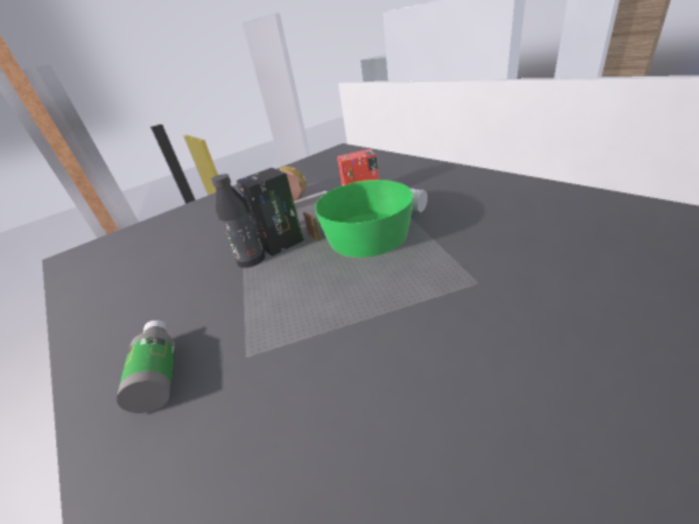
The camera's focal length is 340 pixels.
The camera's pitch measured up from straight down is 56°.
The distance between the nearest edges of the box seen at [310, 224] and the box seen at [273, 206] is 2 cm.
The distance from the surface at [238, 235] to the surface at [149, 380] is 28 cm.
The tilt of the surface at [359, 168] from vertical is 0°.
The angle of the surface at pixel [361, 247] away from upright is 13°.
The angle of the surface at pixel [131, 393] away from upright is 1°.
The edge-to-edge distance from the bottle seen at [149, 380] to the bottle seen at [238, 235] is 18 cm.
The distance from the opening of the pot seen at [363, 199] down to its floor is 7 cm.
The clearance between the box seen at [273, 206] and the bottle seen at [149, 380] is 23 cm.
